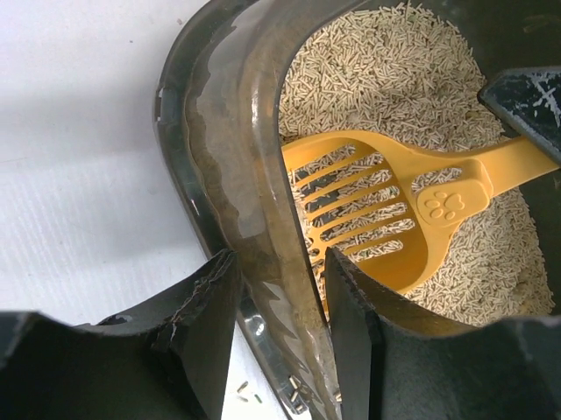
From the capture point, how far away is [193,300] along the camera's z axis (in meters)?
0.087

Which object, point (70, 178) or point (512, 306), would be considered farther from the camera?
point (512, 306)

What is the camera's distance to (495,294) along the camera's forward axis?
27.3 cm

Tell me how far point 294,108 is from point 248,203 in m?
0.105

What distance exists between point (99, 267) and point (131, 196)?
0.045m

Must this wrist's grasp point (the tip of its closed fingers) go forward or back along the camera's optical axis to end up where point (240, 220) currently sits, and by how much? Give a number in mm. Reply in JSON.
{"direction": "back", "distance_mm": 21}

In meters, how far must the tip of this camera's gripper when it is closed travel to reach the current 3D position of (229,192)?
0.040

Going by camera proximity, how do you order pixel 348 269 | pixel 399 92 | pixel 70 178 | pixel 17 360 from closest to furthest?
1. pixel 17 360
2. pixel 348 269
3. pixel 70 178
4. pixel 399 92

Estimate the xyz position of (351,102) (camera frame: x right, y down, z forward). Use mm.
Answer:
(46, -71, 219)

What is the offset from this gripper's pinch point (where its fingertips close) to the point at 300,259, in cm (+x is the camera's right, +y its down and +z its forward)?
(0.7, -0.1, -2.4)

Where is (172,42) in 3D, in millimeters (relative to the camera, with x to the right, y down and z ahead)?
(-61, -97, 193)

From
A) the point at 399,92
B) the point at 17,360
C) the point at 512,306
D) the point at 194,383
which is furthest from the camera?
the point at 512,306

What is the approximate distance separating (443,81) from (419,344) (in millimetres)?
247

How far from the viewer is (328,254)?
0.136 m

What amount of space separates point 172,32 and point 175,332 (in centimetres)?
18.3

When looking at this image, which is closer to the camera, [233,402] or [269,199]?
[269,199]

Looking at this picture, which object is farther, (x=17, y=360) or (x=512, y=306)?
(x=512, y=306)

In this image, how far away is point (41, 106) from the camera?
0.579ft

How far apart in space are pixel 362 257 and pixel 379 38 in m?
0.144

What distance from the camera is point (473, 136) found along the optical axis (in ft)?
0.830

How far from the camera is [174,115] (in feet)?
0.422

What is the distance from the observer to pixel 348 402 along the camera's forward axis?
93mm

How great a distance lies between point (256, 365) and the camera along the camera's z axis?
233 millimetres

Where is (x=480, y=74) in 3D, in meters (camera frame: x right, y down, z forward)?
(0.144, -0.100, 0.245)

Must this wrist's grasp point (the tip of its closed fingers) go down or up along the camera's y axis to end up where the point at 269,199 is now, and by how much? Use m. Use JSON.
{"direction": "up", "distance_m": 0.023}

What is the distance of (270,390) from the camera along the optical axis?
239 mm

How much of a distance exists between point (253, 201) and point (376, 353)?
6.9cm
